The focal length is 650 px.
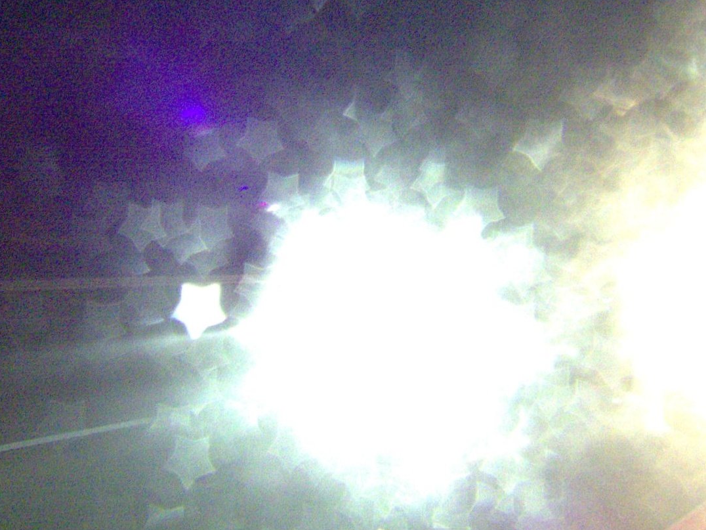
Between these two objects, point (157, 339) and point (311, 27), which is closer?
point (311, 27)

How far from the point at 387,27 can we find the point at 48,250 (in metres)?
31.7

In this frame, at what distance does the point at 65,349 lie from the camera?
8.71 m

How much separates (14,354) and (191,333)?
3.05m

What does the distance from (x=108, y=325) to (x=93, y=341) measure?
9.25 feet

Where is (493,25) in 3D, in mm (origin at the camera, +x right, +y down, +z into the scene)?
(225, -374, 1072)

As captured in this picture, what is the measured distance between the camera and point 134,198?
3121 cm

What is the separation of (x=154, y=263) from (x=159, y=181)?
241 inches

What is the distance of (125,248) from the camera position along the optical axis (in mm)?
31233

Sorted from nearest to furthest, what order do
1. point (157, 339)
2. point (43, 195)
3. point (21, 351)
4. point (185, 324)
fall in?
1. point (21, 351)
2. point (157, 339)
3. point (185, 324)
4. point (43, 195)

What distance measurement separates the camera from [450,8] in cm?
122

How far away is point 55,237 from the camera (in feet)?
92.1

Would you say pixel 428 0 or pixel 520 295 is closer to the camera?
pixel 428 0

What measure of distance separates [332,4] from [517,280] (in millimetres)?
4054

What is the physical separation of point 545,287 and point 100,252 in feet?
83.9

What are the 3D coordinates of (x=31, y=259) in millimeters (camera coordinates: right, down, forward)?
(-15193, -223, 29420)

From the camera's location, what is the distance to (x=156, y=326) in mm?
11990

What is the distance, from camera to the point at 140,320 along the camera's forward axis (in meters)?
13.3

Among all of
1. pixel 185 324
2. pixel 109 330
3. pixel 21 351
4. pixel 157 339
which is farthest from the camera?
pixel 185 324

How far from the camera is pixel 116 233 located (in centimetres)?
2821

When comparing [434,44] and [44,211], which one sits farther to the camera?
[44,211]

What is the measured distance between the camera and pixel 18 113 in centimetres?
2919

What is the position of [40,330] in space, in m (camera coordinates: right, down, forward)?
(-5.67, 1.14, 11.38)
